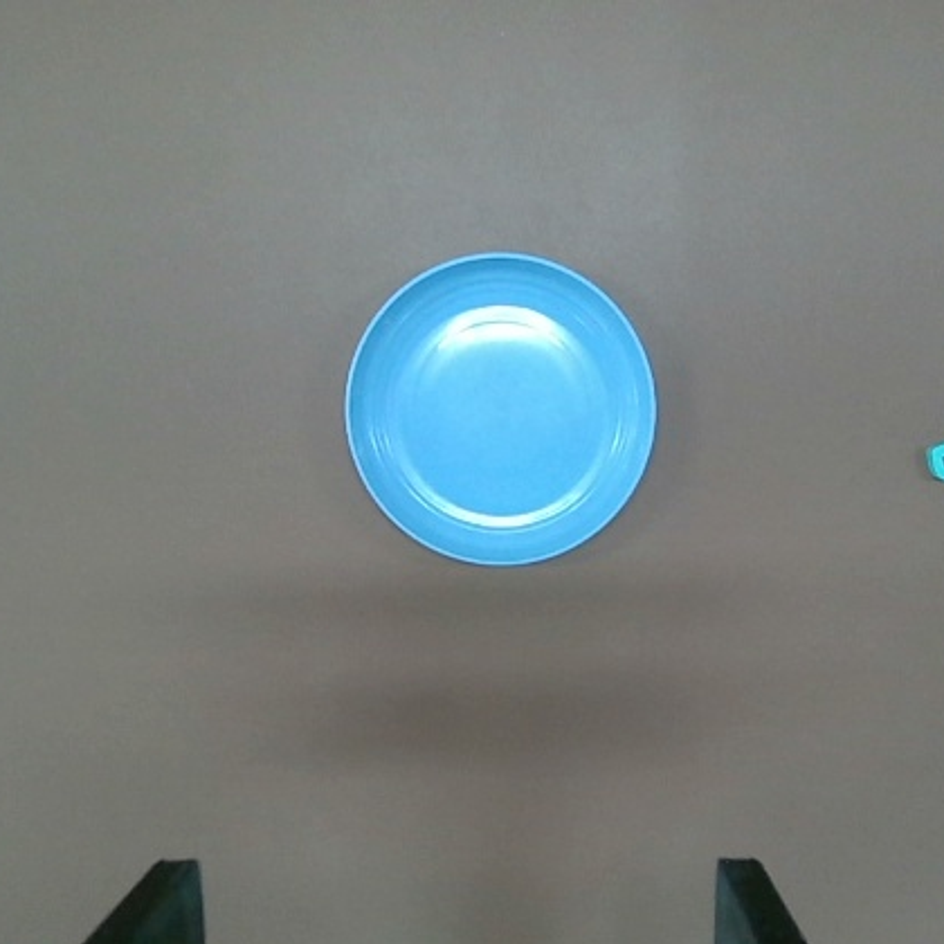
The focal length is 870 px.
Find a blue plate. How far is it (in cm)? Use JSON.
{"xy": [502, 387], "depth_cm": 56.9}
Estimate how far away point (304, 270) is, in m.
0.559
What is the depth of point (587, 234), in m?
0.558
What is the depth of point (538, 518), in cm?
58.5
